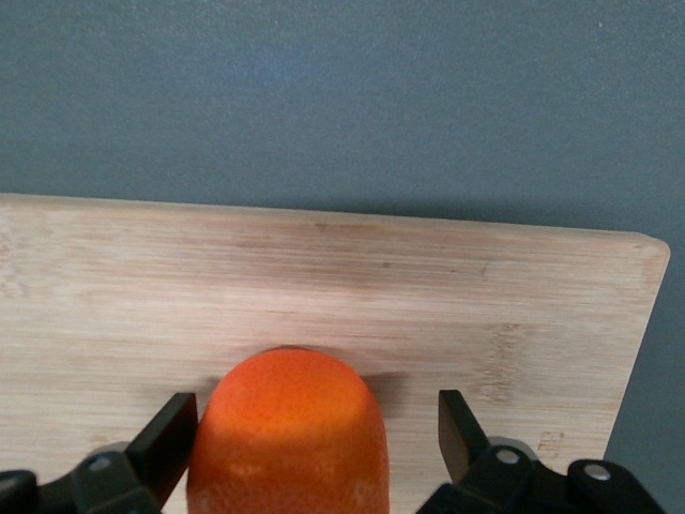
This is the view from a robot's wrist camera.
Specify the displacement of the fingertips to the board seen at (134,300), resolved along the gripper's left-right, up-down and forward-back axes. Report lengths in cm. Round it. Left: 7 centimeters, then up: 5 centimeters, then back: 1 centimeter
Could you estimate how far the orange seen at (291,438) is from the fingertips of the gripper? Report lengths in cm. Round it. 5 centimeters
